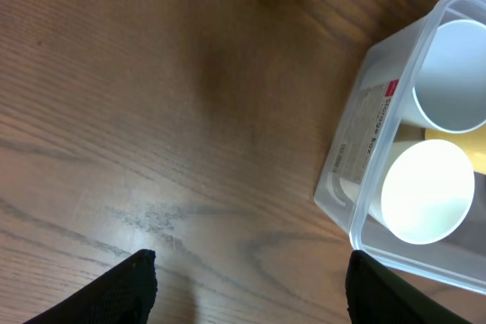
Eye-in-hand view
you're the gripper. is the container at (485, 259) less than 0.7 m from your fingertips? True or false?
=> True
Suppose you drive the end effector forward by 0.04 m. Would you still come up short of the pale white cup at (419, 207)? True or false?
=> True
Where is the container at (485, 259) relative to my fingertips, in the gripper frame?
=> Right 0.279 m, down 0.177 m, forward 0.184 m
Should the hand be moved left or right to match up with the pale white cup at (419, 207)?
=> right
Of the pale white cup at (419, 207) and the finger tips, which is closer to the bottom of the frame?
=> The finger tips
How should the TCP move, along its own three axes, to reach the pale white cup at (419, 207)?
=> Right 0.128 m, down 0.051 m, forward 0.107 m
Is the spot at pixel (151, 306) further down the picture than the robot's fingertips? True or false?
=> True
